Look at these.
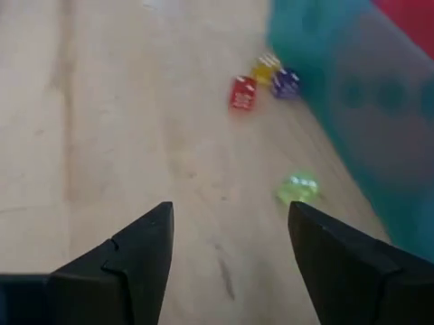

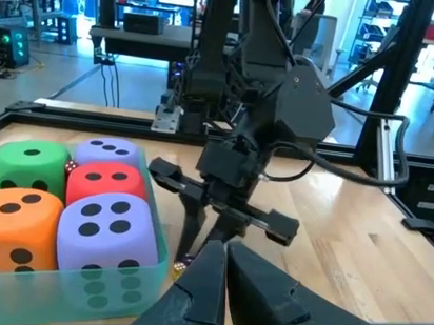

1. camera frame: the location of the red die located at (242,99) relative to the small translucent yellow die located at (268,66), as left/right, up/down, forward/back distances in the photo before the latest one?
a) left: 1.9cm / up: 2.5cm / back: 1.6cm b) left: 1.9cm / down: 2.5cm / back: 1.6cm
b) left: 1.9cm / down: 2.5cm / back: 1.6cm
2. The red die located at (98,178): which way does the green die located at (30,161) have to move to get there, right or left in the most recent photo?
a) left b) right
b) right
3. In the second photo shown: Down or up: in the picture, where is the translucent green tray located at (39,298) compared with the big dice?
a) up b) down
b) down
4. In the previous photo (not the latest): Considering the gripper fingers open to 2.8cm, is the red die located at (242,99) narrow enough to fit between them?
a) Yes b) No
a) Yes
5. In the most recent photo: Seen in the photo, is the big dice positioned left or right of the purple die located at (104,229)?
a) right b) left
b) left
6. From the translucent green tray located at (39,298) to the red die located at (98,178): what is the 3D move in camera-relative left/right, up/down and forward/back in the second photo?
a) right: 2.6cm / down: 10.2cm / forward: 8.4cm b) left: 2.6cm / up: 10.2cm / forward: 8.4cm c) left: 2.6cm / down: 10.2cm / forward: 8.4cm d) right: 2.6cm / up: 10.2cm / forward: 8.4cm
d) right: 2.6cm / up: 10.2cm / forward: 8.4cm
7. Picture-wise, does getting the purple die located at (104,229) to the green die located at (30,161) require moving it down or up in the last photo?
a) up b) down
a) up
